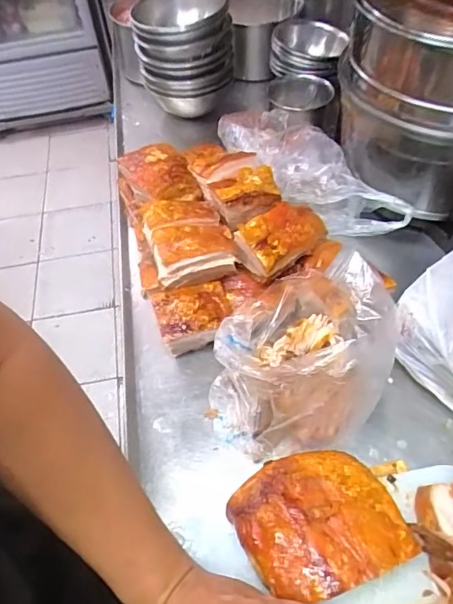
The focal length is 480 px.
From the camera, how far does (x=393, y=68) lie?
629 millimetres

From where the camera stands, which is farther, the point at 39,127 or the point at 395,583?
the point at 39,127

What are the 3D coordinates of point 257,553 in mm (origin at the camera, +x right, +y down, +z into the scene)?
(27, 219, 415)

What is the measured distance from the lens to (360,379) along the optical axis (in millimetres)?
500

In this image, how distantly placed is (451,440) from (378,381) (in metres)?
0.125

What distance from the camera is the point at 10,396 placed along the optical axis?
0.330 metres

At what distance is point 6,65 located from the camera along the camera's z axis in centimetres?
240.0

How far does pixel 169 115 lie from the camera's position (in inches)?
37.77

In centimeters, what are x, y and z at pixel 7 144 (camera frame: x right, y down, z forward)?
(-110.2, -79.4, 240.2)

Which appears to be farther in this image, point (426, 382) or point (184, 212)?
point (184, 212)

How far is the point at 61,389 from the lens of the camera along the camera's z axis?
35.4 cm

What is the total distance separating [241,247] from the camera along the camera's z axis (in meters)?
0.596

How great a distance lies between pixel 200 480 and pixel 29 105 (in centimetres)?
248.2

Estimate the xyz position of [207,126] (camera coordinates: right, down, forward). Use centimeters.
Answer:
(-3.8, -34.4, 93.9)

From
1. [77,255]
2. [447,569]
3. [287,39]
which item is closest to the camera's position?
[447,569]

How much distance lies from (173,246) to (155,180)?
0.133m

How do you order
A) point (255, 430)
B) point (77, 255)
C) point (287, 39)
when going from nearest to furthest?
point (255, 430)
point (287, 39)
point (77, 255)

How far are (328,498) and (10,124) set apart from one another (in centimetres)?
259.7

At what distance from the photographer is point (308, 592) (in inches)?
15.27

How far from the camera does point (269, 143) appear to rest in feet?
2.585

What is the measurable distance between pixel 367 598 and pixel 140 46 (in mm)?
900

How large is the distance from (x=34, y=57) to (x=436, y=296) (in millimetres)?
2591
